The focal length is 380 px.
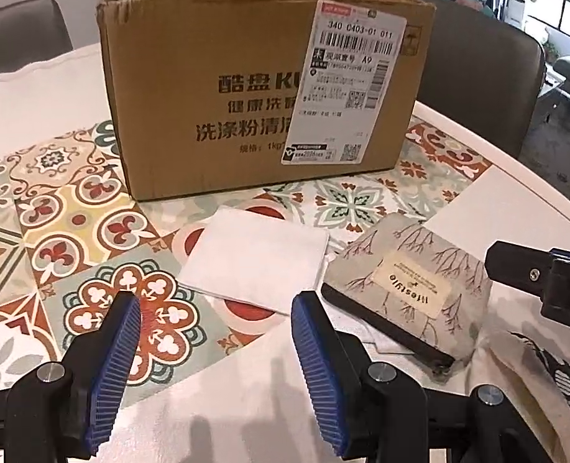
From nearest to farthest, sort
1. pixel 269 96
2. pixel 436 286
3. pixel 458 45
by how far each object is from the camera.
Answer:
pixel 436 286 → pixel 269 96 → pixel 458 45

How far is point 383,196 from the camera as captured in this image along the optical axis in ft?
1.003

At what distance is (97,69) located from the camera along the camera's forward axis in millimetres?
455

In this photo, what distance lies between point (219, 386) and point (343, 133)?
0.648ft

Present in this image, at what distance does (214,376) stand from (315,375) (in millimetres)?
104

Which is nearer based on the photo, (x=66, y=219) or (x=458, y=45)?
(x=66, y=219)

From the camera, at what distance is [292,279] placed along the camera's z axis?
9.00 inches

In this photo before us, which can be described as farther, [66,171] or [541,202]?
[541,202]

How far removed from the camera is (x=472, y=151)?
379mm

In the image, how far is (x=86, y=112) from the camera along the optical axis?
1.188 ft

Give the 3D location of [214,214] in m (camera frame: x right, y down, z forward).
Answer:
(-0.049, -0.012, 0.264)

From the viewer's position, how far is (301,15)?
0.668ft

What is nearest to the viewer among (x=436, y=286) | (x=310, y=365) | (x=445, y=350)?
(x=310, y=365)

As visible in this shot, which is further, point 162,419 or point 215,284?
point 215,284

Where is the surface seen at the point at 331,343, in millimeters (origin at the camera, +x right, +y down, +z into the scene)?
(13, 29, 95)

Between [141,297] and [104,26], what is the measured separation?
158 millimetres

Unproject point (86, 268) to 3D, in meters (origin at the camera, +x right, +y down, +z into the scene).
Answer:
(-0.125, 0.026, 0.219)

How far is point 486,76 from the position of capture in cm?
43.6

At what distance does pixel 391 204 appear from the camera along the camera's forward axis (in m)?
0.298

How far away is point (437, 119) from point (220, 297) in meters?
0.341

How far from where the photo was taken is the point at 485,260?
0.163m

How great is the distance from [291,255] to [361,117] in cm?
11.8

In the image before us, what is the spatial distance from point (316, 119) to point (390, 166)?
0.317 feet
